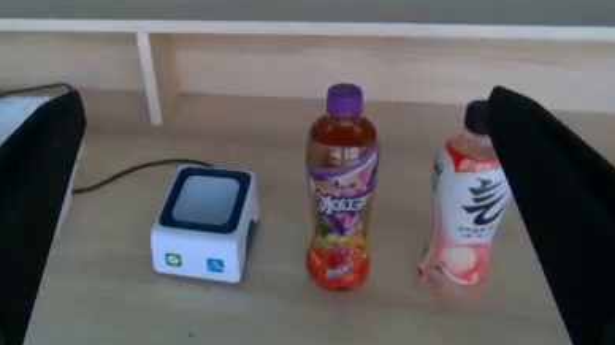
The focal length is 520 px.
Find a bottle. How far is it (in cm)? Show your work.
Pixel: (341, 154)
Opposite edges: (309, 187), (374, 187)
Size in pixels = 374 − 309 = 65 px
Real size ≈ 5.1 cm
Depth = focal length × real size ÷ size in pixels = 520 × 5.1 ÷ 65 = 40.8 cm
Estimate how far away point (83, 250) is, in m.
0.54
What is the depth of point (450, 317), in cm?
44.7
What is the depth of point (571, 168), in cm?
9.7
